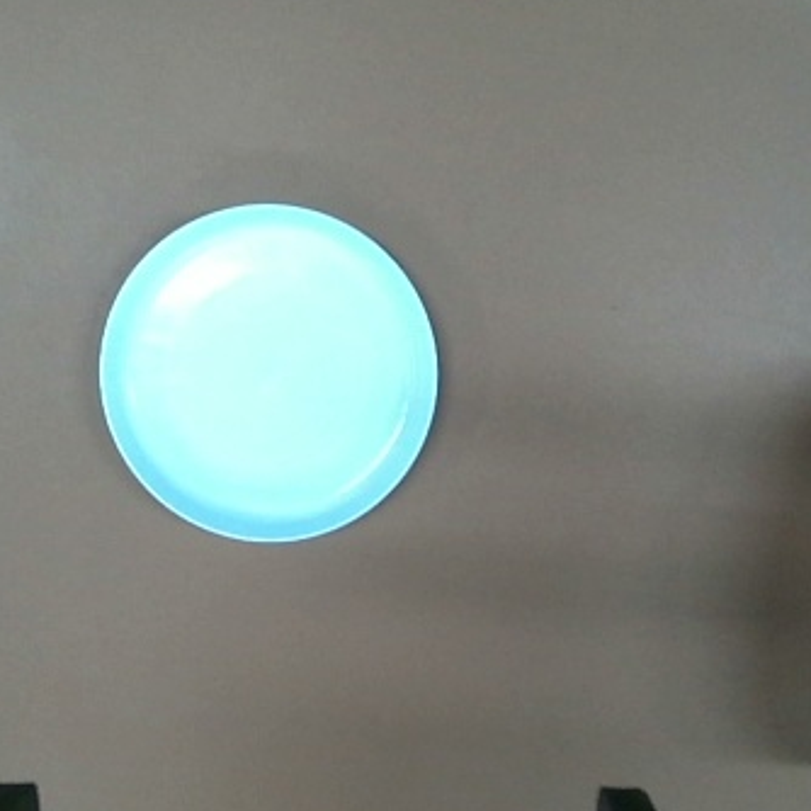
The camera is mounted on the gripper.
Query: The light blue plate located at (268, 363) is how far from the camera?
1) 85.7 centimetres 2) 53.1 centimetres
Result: 2
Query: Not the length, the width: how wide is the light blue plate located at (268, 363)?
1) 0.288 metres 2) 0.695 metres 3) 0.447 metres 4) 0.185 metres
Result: 4
